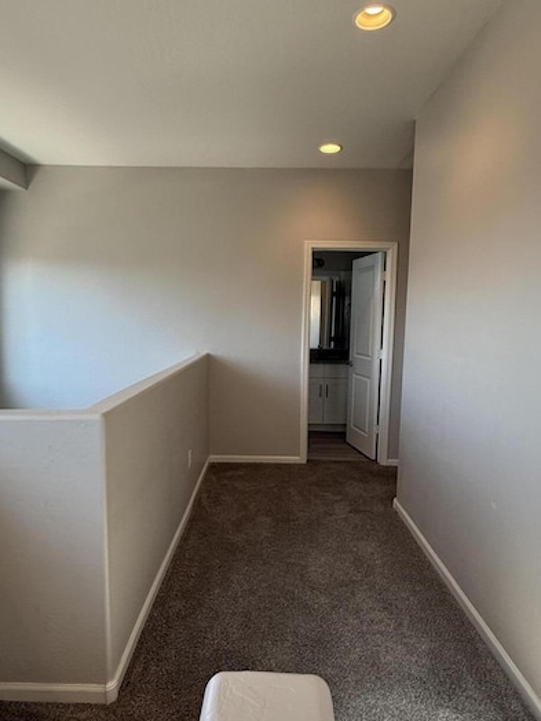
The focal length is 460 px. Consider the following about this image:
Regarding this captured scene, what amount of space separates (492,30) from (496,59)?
0.15 metres

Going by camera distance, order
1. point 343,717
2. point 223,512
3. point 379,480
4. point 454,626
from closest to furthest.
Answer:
1. point 343,717
2. point 454,626
3. point 223,512
4. point 379,480

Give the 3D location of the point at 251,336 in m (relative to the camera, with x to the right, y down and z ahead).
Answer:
(-0.18, -0.20, 4.18)

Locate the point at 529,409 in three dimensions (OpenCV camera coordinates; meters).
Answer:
(0.93, 0.18, 1.68)

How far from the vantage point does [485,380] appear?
203 centimetres

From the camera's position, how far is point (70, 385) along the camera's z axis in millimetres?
4230

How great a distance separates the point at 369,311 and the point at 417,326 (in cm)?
158

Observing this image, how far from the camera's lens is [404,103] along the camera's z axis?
2.85 meters

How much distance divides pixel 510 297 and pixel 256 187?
2772mm

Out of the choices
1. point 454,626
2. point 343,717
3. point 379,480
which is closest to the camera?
point 343,717

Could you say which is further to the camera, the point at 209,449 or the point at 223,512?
the point at 209,449

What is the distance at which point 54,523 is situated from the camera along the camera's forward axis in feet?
5.01

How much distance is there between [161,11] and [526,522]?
2.51 meters

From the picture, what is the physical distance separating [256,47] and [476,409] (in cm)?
200

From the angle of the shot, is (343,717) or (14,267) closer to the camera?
(343,717)

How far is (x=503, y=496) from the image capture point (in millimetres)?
1827

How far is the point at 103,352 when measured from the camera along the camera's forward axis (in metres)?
4.18

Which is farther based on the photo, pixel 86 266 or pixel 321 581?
pixel 86 266

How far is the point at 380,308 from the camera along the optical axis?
4.27 meters

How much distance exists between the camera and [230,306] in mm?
4152

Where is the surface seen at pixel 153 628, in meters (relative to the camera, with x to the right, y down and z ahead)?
(-0.51, 1.17, 1.93)

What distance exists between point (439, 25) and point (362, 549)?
8.73 feet

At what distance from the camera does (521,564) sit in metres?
1.68
